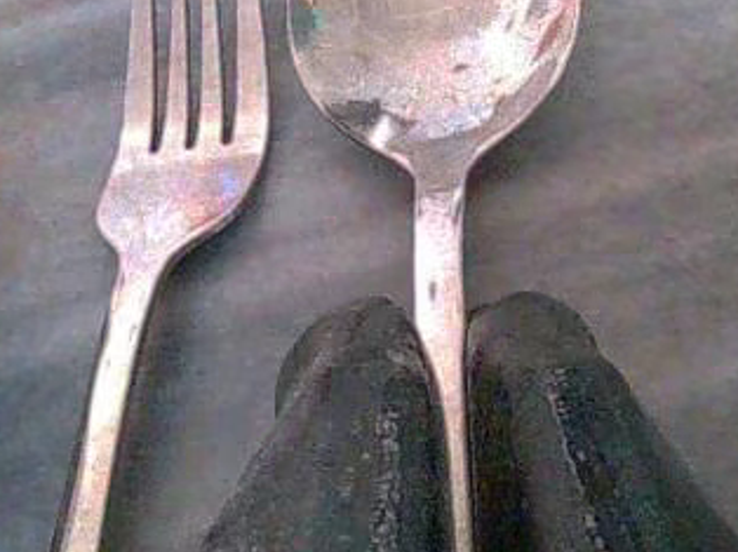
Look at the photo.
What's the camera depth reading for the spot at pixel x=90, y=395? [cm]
10.5
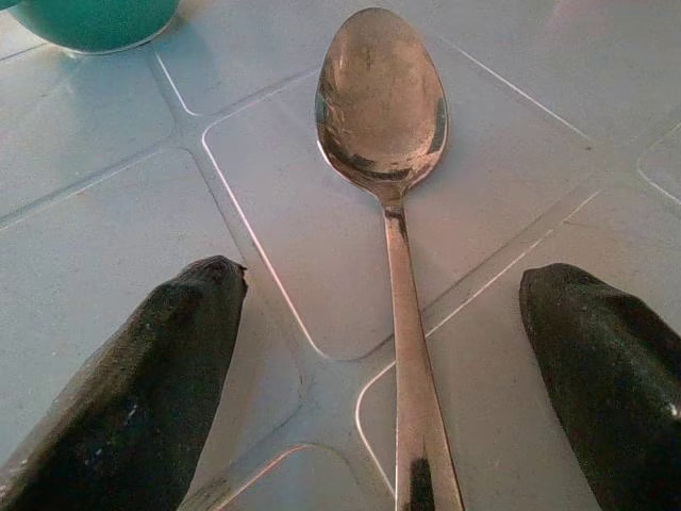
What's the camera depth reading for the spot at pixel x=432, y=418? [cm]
8.6
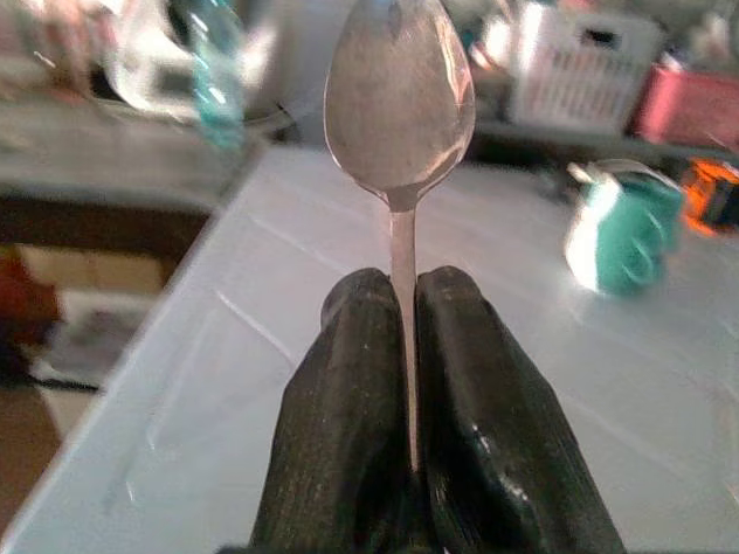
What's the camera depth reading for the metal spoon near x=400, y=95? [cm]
12.0
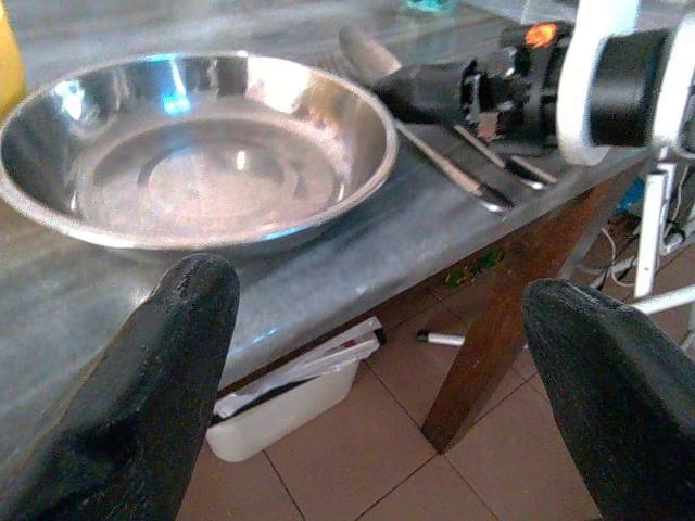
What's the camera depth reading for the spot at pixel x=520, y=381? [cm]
97.5
